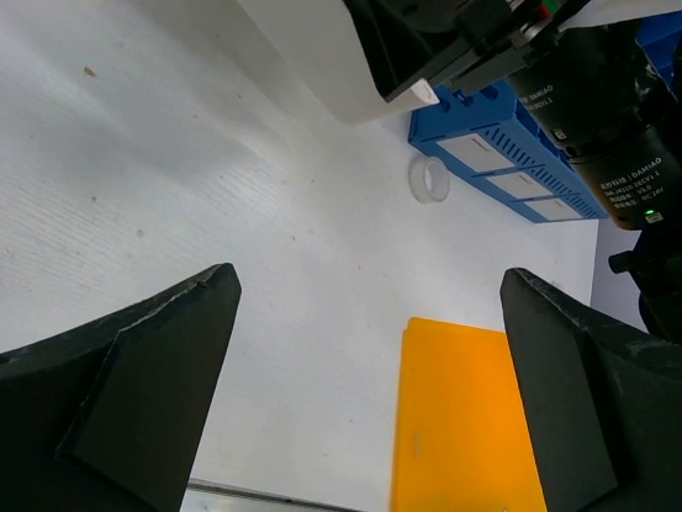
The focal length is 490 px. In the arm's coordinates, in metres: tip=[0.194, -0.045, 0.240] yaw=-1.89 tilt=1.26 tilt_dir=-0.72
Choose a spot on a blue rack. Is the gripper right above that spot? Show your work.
Blue rack: at (484, 135)
Spot straight below the gripper: (91, 291)
Error right in the picture ≈ 0.307 m
Error up in the picture ≈ 0.164 m
Picture right, in the arm's axes = (cos(yaw), sin(yaw)) = (cos(-1.89), sin(-1.89)) = (-0.314, -0.949)
Picture up, in the arm's axes = (-sin(yaw), cos(yaw)) = (0.949, -0.314)
Move = error right × picture right + error up × picture up = 0.307 × (-0.314, -0.949) + 0.164 × (0.949, -0.314) = (0.059, -0.343) m
Goal = tip + move = (0.194, -0.045) + (0.059, -0.343) = (0.253, -0.388) m
Length of the move = √(0.059² + (-0.343)²) = 0.348 m
Lined up (within 0.02 m)? 0.348 ≥ 0.02, so no
